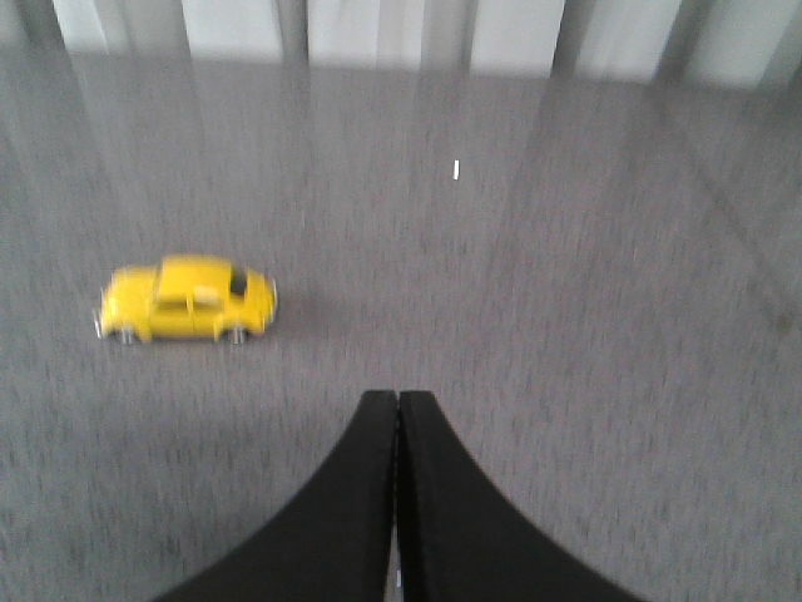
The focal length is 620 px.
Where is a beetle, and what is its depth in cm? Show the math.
Pixel: (188, 302)
Opposite edges: (102, 297), (277, 299)
Size in pixels = sqrt((277 - 102)**2 + (299 - 297)**2) = 175 px
Actual size ~ 11.0 cm
Distance from the camera = focal length * actual size / size in pixels = 620 * 11.0 / 175 = 39.0 cm
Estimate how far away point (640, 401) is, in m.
0.398
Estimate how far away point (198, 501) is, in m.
0.328
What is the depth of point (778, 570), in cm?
32.5
